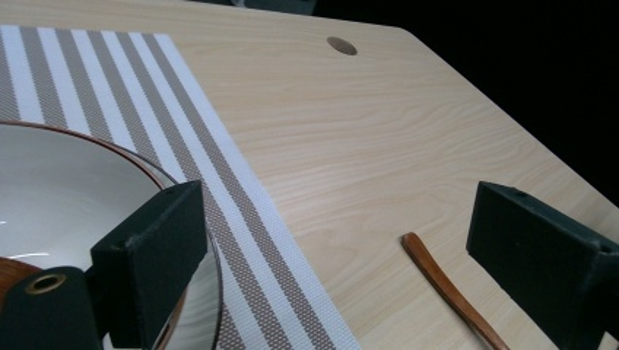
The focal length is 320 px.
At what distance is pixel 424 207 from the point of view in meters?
0.295

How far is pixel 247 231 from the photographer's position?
0.693ft

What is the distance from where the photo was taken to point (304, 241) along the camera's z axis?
22.3 cm

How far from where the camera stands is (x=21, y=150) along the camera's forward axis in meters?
0.120

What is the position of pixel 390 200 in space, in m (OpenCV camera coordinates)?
(0.072, 0.023, 0.284)

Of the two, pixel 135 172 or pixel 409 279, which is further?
pixel 409 279

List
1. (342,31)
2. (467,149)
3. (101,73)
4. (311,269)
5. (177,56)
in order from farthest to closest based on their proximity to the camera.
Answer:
(342,31) → (467,149) → (177,56) → (101,73) → (311,269)

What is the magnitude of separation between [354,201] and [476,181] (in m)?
0.179

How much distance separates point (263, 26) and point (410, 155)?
25.7 cm

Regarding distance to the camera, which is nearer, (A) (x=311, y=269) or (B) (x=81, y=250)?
(B) (x=81, y=250)

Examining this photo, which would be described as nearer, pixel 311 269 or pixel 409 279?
pixel 311 269

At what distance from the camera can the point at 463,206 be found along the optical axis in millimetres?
318

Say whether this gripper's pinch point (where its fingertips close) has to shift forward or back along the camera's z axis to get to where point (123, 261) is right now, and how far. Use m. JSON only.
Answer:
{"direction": "back", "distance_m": 0.054}

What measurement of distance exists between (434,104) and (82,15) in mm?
428

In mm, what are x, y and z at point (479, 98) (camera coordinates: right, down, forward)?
(290, -131, 537)

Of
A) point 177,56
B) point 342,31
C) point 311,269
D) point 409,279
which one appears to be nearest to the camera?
point 311,269

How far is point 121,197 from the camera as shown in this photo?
0.427ft

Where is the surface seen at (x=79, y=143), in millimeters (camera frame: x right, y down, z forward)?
(-91, -13, 124)

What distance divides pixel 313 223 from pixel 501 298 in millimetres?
167

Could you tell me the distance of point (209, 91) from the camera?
292mm

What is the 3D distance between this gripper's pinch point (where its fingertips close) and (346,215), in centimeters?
14.4

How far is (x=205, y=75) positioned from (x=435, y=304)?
281mm

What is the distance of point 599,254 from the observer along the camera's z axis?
2.40 inches

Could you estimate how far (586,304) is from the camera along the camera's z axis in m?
0.064

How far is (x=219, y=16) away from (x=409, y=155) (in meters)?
0.287

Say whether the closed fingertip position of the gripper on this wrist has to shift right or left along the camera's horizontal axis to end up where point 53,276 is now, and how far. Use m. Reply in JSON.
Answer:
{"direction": "left", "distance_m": 0.056}

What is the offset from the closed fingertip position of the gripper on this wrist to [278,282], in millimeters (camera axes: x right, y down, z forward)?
(-29, 59, 82)
